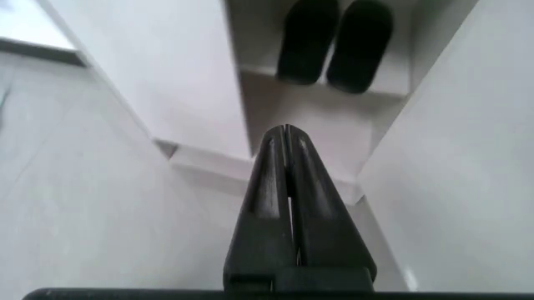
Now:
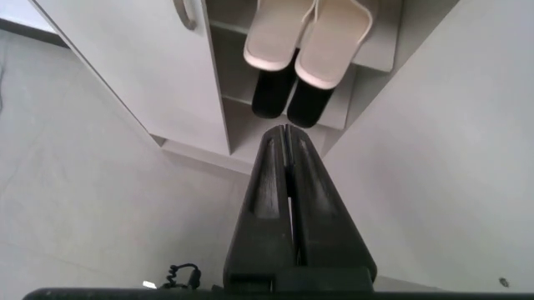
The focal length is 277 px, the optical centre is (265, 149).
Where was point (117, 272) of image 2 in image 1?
out of view
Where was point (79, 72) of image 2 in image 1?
[88, 87]
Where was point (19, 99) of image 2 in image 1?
[24, 119]
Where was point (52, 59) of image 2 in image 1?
[62, 78]
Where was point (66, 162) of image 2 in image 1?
[64, 183]
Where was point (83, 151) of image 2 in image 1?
[84, 169]
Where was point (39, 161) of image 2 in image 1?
[36, 183]
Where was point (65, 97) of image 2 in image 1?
[71, 114]
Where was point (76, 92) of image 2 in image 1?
[82, 108]
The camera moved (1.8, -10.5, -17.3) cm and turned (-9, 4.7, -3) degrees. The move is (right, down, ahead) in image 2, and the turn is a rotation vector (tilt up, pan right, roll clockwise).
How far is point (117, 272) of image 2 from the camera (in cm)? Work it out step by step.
Match in image 1: out of view, so can't triangulate
Depth ≈ 89.8 cm
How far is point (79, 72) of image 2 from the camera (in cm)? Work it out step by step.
Match in image 1: (88, 87)
Lens distortion: small
Corrected for the turn = (88, 87) rotated by (9, -4.7, 3) degrees = (48, 23)
Disparity in y = 23 − 72 = -49 px
Pixels from centre = 23 − 149 = -126 px
Depth = (focal length × move down − pixels from centre × move ahead) ÷ disparity = (277 × (-10.5) − (-126) × (-17.3)) ÷ (-49) = (-2908.5 − 2179.8) ÷ (-49) = -5088.3 ÷ (-49) = 103.8 cm
